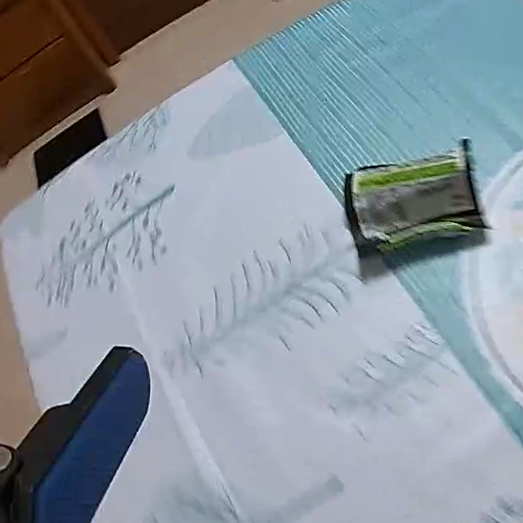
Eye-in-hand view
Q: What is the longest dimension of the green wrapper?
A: roughly 7.9 cm
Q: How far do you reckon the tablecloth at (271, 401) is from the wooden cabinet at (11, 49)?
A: roughly 131.1 cm
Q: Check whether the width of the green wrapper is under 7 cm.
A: yes
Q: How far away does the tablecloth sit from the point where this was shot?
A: roughly 27.4 cm
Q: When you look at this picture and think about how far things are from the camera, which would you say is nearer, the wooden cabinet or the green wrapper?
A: the green wrapper
